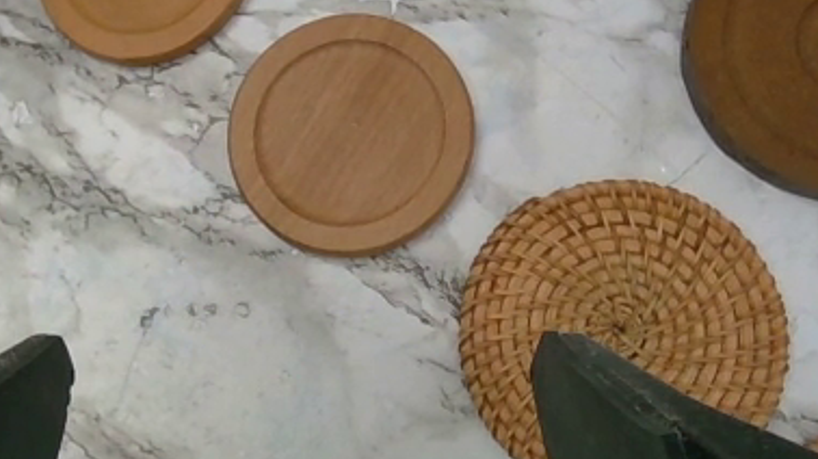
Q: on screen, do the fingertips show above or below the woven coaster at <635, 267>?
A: below
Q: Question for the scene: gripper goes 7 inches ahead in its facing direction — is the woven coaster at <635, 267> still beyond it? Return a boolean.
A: false
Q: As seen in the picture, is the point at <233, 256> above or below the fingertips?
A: above
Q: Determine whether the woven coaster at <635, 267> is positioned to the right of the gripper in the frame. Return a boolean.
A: true
